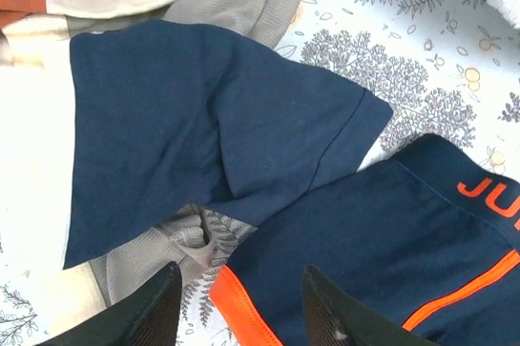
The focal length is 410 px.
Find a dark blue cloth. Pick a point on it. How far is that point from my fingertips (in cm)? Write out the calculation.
Where the fingertips would meet: pixel (243, 273), depth ≈ 14.9 cm
Dark blue cloth: pixel (222, 127), depth ≈ 23.6 cm
Forward = object depth - fingertip depth = 23.6 - 14.9 = 8.7 cm
Right of the fingertips ≈ -1.3 cm
Down from the fingertips ≈ -7.3 cm
Distance = sqrt(forward^2 + right^2 + down^2) = sqrt(8.7^2 + (-1.3)^2 + (-7.3)^2) = 11.4 cm
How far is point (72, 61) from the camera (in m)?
0.224
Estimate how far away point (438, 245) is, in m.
0.258
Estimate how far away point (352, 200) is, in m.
0.255
